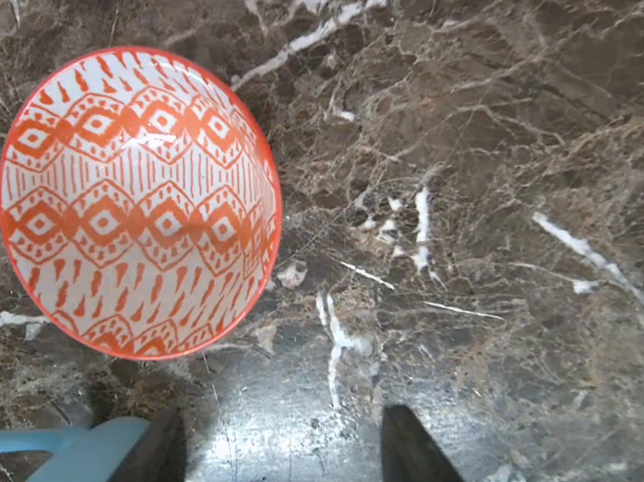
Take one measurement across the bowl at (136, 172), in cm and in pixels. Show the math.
Real size ~ 11.9 cm
Opposite edges: (139, 47), (139, 359)
Size in the image = 359 - 47 = 312 px
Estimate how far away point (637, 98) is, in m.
0.190
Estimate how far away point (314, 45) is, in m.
0.203
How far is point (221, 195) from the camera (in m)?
0.206
